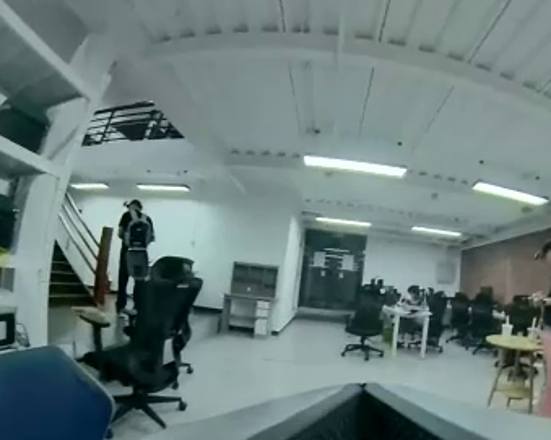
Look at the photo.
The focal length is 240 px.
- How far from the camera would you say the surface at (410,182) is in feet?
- About 10.8 feet.
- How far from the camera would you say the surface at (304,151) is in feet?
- About 11.4 feet.
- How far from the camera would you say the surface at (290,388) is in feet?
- About 6.8 feet.
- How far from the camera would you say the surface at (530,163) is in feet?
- About 6.5 feet.
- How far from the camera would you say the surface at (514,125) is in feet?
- About 5.5 feet.
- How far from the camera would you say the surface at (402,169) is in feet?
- About 8.2 feet.
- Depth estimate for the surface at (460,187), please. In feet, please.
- It's about 10.0 feet away.
